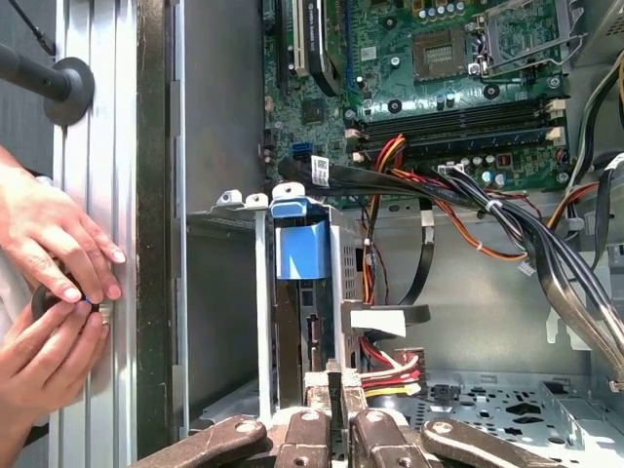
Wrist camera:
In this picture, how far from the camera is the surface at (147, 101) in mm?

208

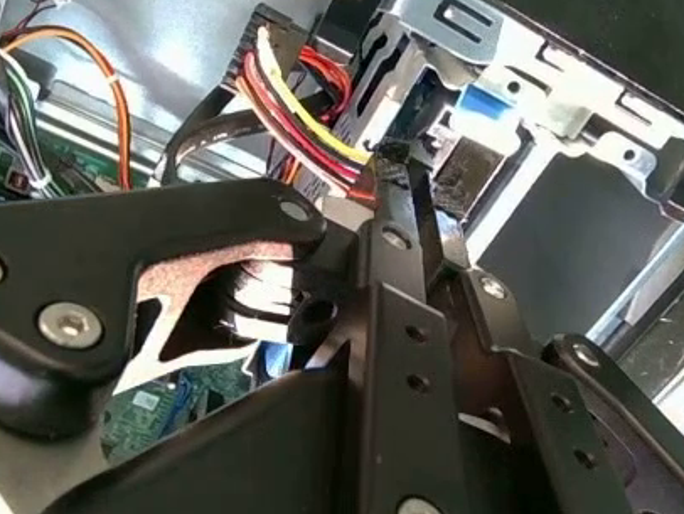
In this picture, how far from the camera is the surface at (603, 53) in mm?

136

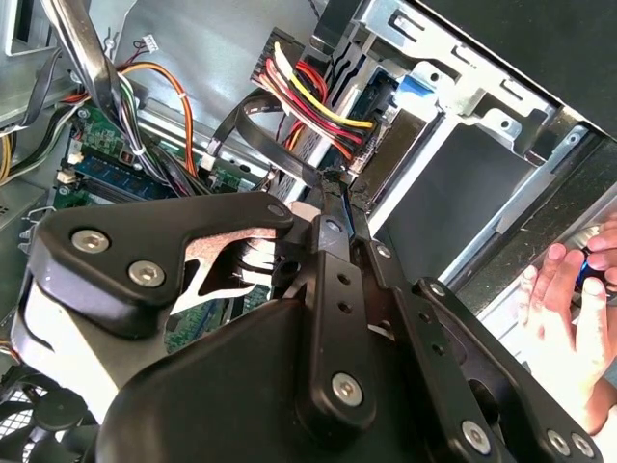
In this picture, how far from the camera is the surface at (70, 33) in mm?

159

